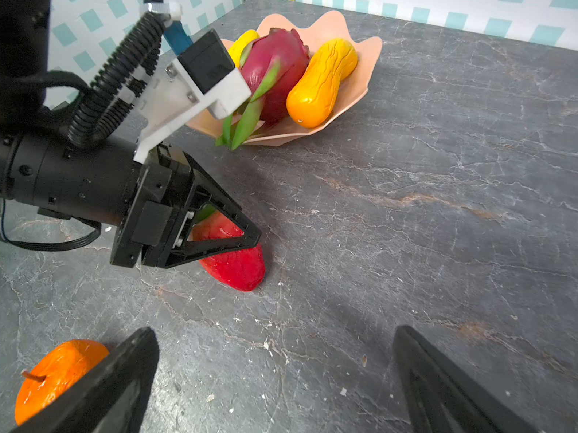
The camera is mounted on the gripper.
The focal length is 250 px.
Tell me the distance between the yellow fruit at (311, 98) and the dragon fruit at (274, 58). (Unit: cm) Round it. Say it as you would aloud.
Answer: Seven centimetres.
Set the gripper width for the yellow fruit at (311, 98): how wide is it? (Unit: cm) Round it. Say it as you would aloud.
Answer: Four centimetres.
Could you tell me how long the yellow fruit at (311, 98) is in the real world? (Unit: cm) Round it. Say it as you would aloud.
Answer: Eleven centimetres.
